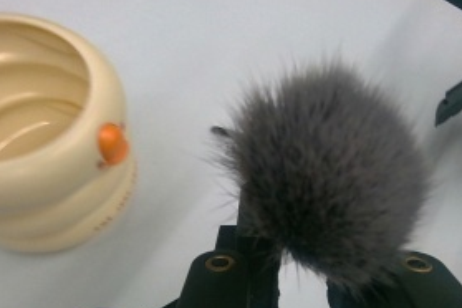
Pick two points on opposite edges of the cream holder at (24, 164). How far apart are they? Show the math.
True span ≈ 12.5 cm
Edge pixels: (24, 17), (24, 250)
Span in pixels = 250 - 17 = 233 px
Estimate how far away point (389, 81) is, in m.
0.36
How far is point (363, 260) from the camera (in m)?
0.07
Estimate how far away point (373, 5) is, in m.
0.41
